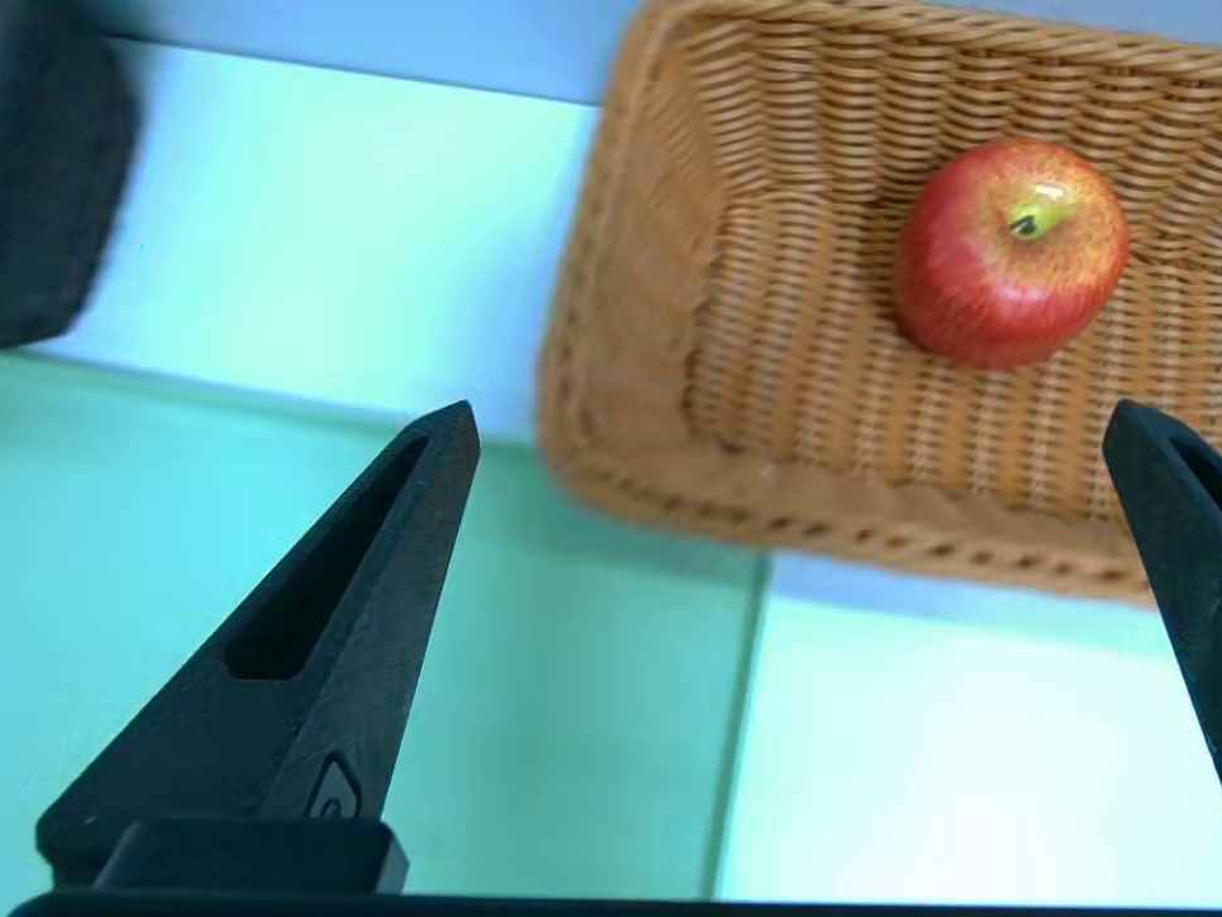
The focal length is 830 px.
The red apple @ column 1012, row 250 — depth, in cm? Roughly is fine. approx. 28 centimetres
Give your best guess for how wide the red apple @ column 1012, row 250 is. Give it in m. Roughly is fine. approx. 0.07 metres
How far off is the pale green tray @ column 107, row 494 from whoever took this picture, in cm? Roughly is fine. approx. 34 centimetres
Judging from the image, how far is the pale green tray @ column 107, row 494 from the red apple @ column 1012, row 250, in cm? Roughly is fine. approx. 37 centimetres
